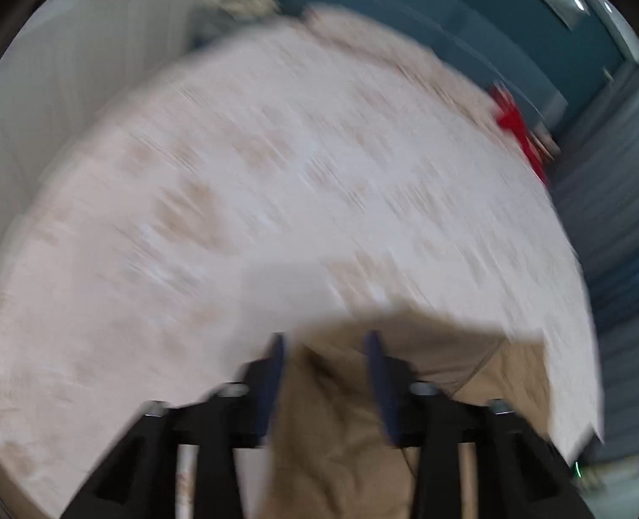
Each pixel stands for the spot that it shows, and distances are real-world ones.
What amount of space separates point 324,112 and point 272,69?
0.738 feet

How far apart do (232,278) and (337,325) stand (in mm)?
127

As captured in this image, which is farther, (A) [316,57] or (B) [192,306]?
(A) [316,57]

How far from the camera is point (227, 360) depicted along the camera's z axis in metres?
0.227

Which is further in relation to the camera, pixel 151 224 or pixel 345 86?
pixel 345 86

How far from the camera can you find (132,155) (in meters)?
0.284

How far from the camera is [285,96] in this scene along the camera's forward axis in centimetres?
48.1

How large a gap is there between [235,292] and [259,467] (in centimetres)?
18.2

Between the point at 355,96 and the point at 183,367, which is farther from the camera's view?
the point at 355,96

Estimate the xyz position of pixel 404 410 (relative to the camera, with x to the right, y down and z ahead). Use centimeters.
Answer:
(2.6, 4.6, 6.8)

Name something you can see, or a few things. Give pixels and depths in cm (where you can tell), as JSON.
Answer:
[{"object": "jacket", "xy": [333, 435]}, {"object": "pale bedspread", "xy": [282, 180], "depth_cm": 36.0}]

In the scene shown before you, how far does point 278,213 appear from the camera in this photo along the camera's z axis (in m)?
0.332

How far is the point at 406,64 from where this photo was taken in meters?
0.897

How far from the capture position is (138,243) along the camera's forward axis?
0.800 ft

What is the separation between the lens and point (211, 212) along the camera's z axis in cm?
29.7

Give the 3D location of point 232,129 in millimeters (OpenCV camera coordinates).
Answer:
(-143, -216, 378)

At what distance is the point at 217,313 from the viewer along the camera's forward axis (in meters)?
0.248

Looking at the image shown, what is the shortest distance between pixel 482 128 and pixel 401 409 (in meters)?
1.417
